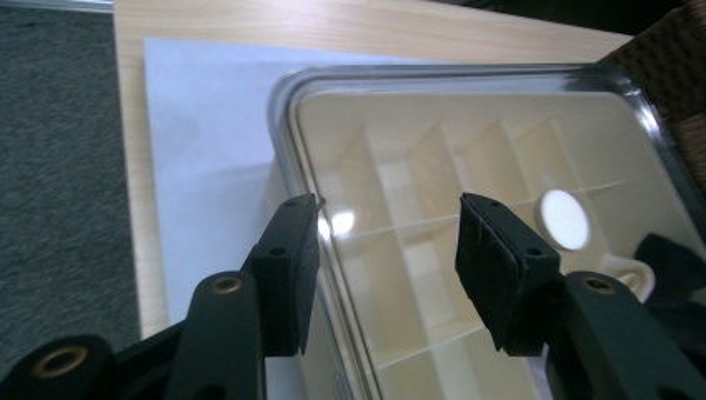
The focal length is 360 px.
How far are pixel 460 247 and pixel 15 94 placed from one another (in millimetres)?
1051

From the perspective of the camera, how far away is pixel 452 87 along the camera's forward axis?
0.688 feet

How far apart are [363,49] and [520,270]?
289 mm

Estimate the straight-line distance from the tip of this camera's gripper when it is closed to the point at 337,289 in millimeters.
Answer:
37

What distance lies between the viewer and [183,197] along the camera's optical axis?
0.206m

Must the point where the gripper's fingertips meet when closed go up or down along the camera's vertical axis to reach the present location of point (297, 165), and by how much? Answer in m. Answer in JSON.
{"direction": "up", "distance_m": 0.021}

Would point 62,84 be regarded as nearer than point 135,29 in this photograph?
No

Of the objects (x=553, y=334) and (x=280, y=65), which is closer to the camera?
(x=553, y=334)

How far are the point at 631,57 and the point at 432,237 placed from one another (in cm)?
27.8

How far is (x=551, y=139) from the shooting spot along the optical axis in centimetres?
28.8

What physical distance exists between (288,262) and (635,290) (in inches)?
9.62

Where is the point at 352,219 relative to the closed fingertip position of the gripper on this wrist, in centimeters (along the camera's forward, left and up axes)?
(12.4, 1.0, -0.5)

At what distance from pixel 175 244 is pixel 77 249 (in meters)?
0.716

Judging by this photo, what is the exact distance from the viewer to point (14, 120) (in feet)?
2.507

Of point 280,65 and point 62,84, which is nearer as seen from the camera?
point 280,65

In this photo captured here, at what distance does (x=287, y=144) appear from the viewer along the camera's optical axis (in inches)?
5.82

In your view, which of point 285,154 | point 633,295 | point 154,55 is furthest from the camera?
point 154,55

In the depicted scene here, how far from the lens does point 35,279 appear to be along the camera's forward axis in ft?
2.274

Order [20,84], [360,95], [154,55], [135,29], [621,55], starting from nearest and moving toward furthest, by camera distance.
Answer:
[360,95] → [154,55] → [135,29] → [621,55] → [20,84]

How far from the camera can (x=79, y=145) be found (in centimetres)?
79.5

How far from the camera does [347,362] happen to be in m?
0.129

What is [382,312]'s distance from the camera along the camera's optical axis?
219 millimetres

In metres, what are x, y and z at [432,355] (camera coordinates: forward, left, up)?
(0.180, -0.039, -0.078)

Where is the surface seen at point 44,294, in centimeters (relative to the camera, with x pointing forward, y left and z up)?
(69.0, 59.6, -18.1)

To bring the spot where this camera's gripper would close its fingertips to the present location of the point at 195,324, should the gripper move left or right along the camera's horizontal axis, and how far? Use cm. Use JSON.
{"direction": "left", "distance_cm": 3.5}

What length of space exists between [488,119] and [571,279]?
0.211m

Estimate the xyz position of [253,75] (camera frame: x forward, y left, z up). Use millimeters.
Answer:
(250, 69, 86)
